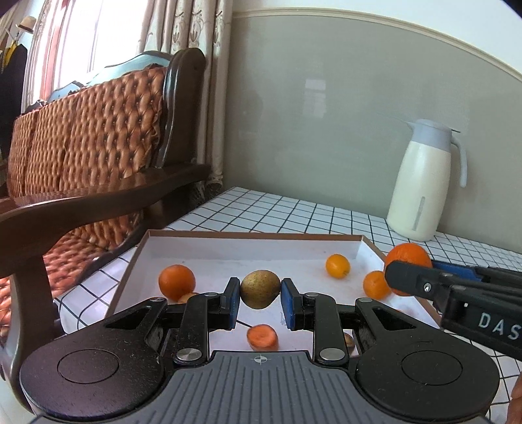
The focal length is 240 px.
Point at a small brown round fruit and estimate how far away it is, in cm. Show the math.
Position in the image: (260, 287)
Opposite edges: (245, 304), (273, 272)
Apparent size = sqrt((273 - 245)^2 + (304 - 272)^2) = 43 px
Actual size: about 2.4 cm
Depth = focal length * actual size / apparent size = 240 * 2.4 / 43 = 13.4 cm
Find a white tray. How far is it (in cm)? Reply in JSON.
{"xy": [216, 256], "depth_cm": 34.1}
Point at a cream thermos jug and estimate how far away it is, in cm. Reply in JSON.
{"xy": [423, 178], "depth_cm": 42.7}
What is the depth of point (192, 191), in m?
0.66
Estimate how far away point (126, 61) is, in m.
0.57
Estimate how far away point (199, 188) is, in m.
0.69
